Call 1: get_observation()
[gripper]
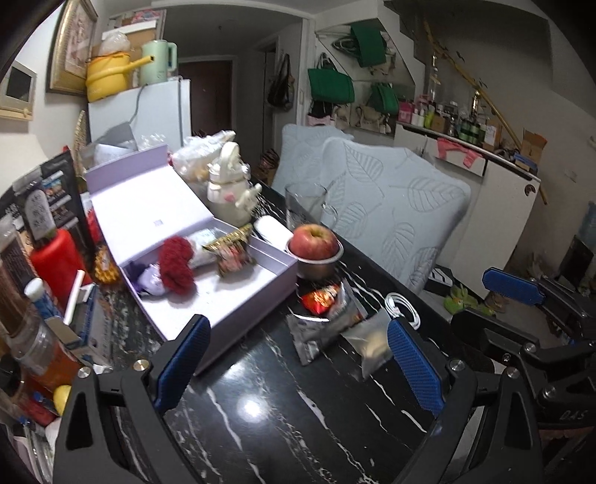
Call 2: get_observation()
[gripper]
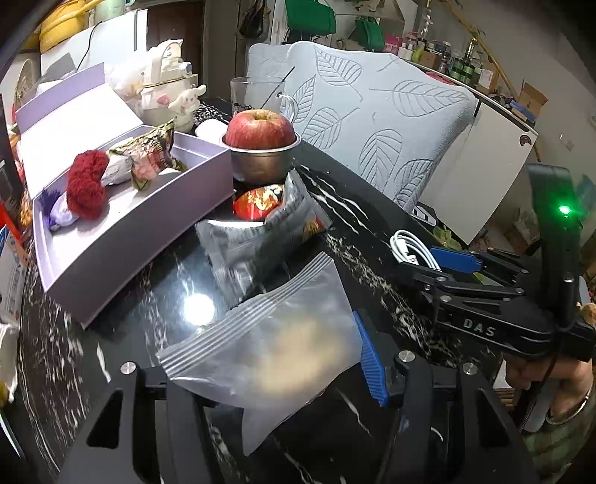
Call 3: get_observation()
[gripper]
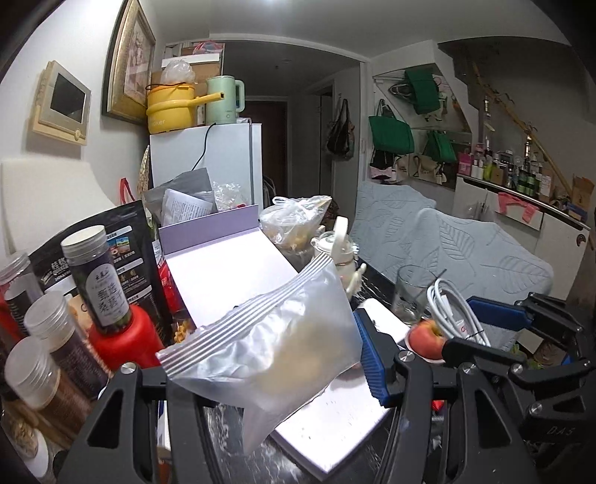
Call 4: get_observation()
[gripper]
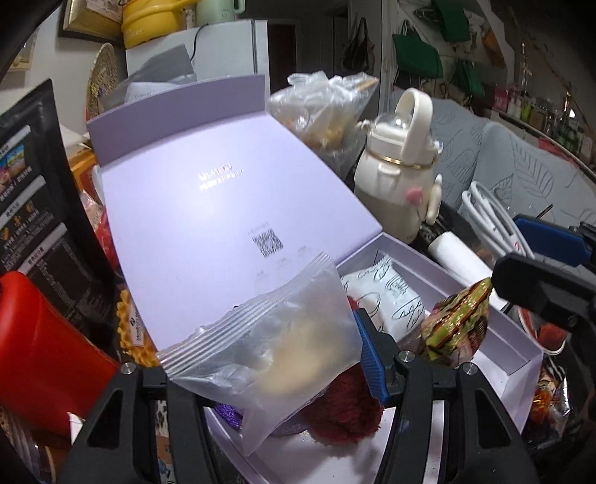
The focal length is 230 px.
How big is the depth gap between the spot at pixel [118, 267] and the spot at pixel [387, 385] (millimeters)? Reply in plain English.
Around 117 millimeters deeper.
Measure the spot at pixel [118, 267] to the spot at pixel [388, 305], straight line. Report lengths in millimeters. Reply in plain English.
Estimated: 254 millimeters.
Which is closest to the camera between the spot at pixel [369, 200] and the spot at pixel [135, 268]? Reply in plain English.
The spot at pixel [135, 268] is the nearer one.
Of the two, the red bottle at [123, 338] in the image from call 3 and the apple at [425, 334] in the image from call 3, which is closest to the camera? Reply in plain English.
The red bottle sits closer.
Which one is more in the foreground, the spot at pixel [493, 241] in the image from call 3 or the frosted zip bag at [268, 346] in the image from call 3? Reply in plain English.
Closer: the frosted zip bag at [268, 346] in the image from call 3
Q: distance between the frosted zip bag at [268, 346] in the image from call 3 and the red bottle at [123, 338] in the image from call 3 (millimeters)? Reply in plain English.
Close to 230 millimeters.
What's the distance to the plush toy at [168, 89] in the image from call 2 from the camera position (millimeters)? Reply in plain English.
259 millimeters or so.
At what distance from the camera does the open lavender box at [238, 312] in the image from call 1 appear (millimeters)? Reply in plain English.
The camera is 271 millimeters from the open lavender box at [238, 312] in the image from call 1.
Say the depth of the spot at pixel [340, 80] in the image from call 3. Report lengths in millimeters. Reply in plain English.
Roughly 1910 millimeters.
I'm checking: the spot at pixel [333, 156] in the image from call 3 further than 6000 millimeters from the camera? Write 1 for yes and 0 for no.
0
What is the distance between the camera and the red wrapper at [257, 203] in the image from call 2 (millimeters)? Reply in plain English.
Maybe 201 millimeters.
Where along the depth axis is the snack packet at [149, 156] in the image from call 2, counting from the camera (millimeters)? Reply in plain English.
203 millimeters or so.
